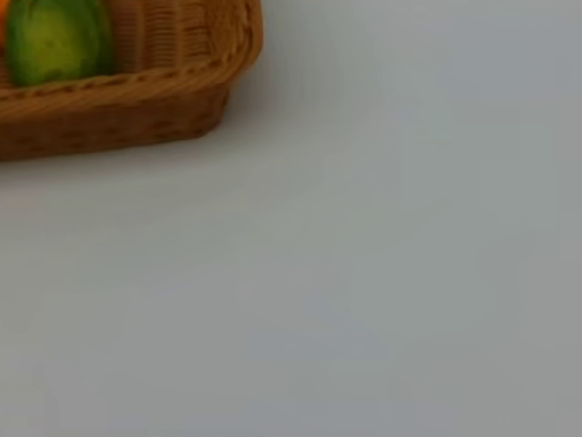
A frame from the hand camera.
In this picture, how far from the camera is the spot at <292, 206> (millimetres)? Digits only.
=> 514
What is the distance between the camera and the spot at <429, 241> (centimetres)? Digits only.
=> 49.1
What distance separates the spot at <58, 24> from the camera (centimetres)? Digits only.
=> 51.0
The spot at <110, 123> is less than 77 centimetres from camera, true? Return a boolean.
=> true
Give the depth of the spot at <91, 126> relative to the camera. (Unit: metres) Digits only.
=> 0.523
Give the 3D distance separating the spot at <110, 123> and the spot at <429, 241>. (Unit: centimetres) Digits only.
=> 18.4
